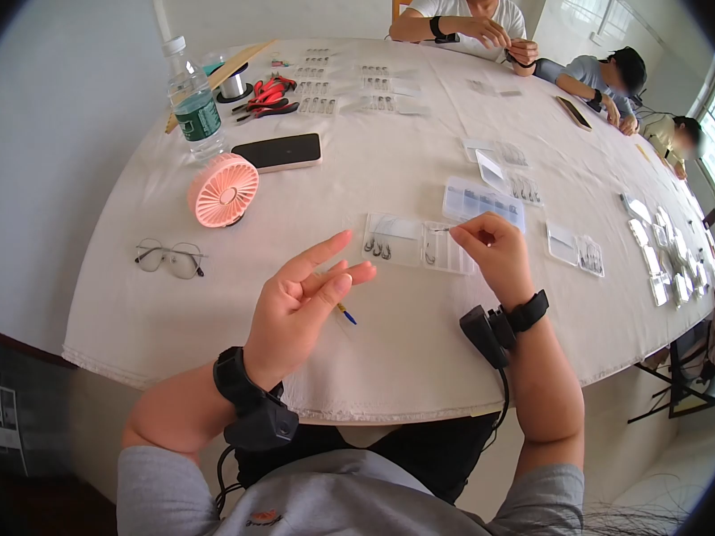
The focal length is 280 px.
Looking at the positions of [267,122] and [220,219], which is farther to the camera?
[267,122]

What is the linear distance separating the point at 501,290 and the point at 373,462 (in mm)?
338

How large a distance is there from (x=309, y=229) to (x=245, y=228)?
8.8cm

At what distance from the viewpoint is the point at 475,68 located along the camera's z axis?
0.612 meters

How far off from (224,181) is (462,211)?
0.305 m

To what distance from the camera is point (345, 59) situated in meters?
0.555

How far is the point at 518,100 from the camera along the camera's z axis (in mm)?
541

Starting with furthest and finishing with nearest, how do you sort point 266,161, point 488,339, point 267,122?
point 267,122
point 266,161
point 488,339

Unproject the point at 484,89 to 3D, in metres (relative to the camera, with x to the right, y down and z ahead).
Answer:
(0.334, -0.460, 0.544)

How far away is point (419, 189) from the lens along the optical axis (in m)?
0.381

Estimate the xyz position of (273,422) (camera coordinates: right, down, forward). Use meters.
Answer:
(-0.060, 0.113, 0.170)

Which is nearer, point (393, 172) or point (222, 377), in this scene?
point (222, 377)

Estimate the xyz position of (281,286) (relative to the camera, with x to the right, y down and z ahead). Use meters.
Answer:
(-0.057, 0.014, 0.201)

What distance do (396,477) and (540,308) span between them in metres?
0.340

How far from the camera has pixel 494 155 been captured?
0.431 metres

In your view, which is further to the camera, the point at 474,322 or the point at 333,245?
the point at 474,322

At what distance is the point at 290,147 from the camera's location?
39.2cm

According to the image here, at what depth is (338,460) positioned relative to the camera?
14.51 inches

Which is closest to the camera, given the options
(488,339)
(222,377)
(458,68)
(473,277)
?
(222,377)

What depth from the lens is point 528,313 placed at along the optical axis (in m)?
0.238

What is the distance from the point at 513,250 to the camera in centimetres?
25.0

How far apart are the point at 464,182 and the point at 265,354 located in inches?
14.49

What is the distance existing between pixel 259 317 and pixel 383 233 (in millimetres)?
198
